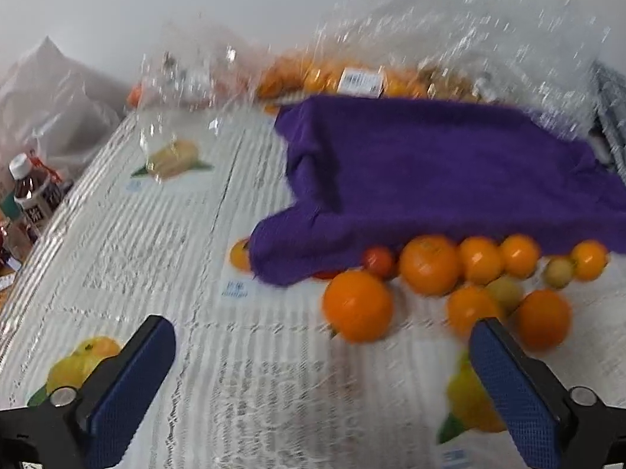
Which is more close to camera, the small dark reddish fruit located at (379, 261) or the purple towel located at (388, 171)? Answer in JSON. -> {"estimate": "small dark reddish fruit"}
Teleop here, how wide is the orange located at (356, 301) so I can set the jaws? Give it in mm. No need to be exact. Answer in JSON. -> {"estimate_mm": 39}
What's the distance to the bottle located at (38, 194) from the camera position? Give it in mm. No need to be exact. Answer in JSON. -> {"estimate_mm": 345}
